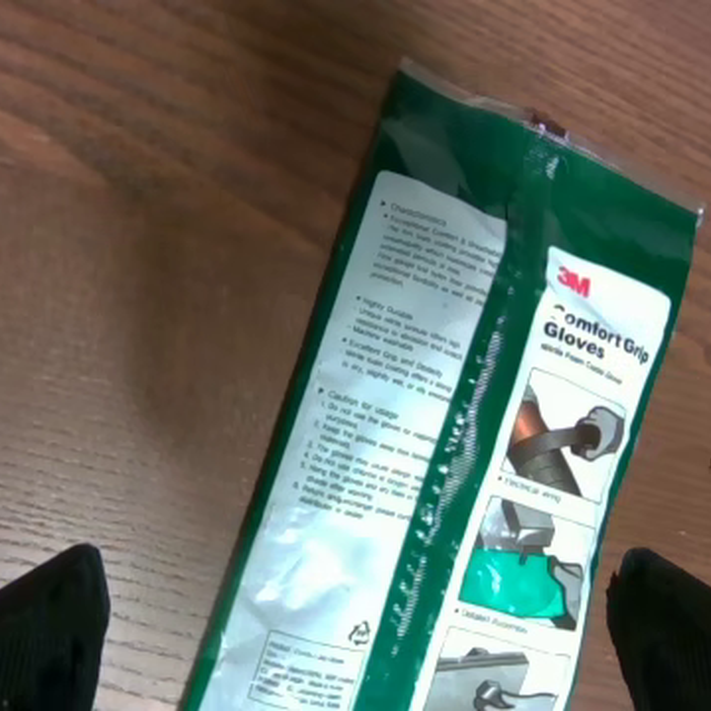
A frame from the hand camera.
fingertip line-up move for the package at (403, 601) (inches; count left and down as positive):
[-0.7, 3.8]
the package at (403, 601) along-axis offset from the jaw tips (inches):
3.5
